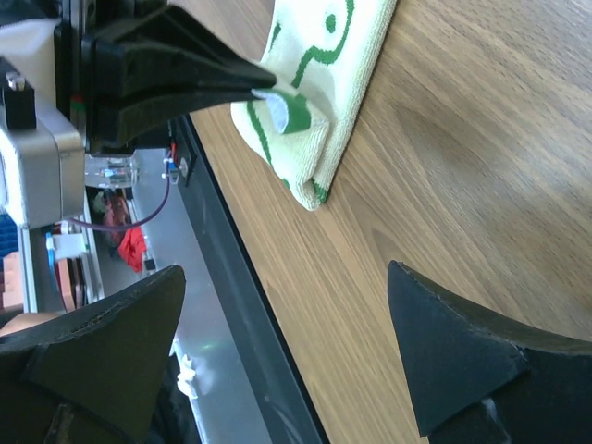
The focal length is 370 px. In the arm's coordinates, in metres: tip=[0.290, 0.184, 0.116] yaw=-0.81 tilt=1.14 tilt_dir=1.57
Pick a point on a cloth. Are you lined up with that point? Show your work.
Cloth: pixel (324, 42)
Going straight down, the gripper lands at: (431, 240)
Gap right in the picture ≈ -0.079 m
Gap up in the picture ≈ 0.116 m
Picture right, in the arm's axes = (cos(yaw), sin(yaw)) = (cos(-0.81), sin(-0.81)) = (0.689, -0.724)
Picture up, in the arm's axes = (-sin(yaw), cos(yaw)) = (0.724, 0.689)
Move = gap right × picture right + gap up × picture up = -0.079 × (0.689, -0.724) + 0.116 × (0.724, 0.689) = (0.030, 0.137) m
Target = tip + move = (0.290, 0.184) + (0.030, 0.137) = (0.320, 0.321) m
Distance to move = √(0.030² + 0.137²) = 0.140 m
Lined up (within 0.02 m)? 0.140 ≥ 0.02, so no
